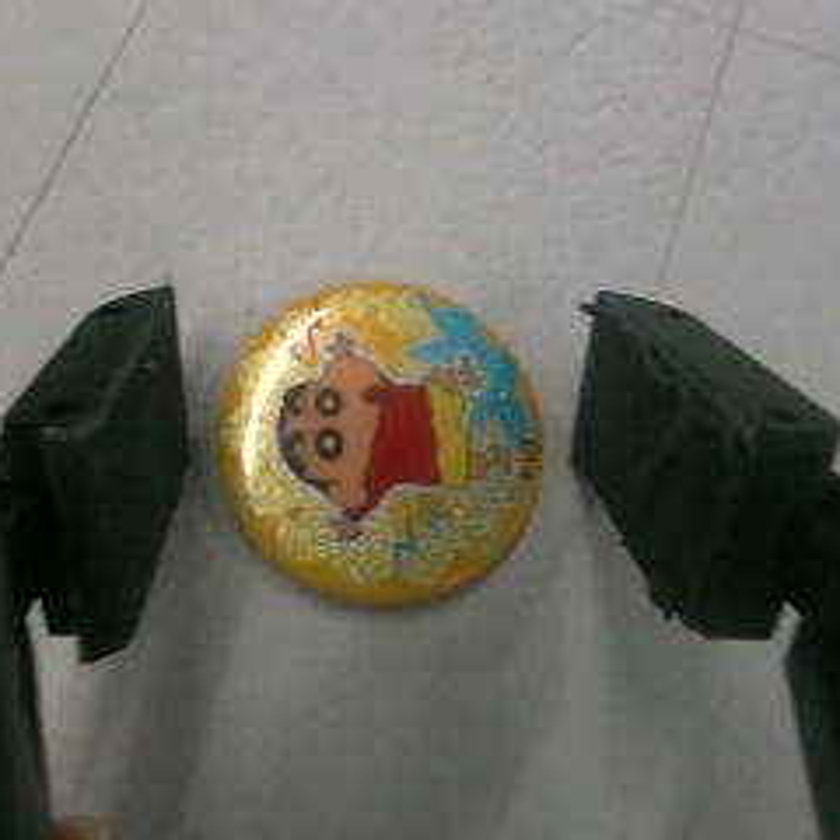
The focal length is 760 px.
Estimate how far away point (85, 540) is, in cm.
7.0
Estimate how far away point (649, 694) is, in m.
0.10
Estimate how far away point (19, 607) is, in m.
0.06
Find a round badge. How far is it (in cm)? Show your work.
Location: (379, 460)
Edges: (218, 444), (540, 444)
Apparent size = 540 - 218 = 322 px
Physical size ≈ 4.3 cm
Distance from the camera = focal length × physical size / apparent size = 760 × 4.3 / 322 = 10.1 cm
